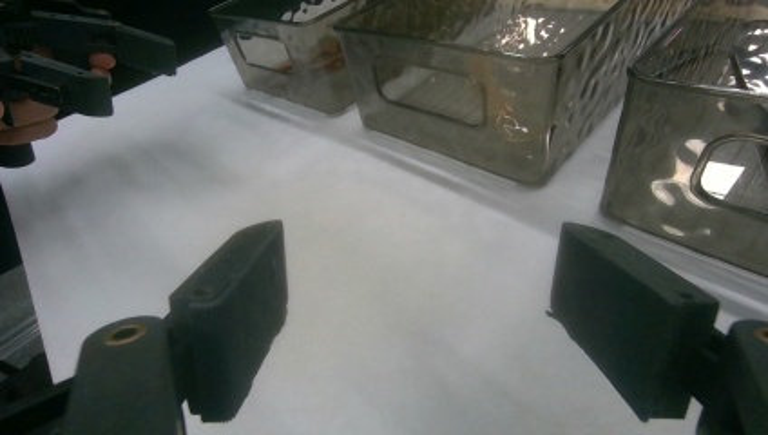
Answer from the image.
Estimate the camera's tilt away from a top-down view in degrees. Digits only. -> 46
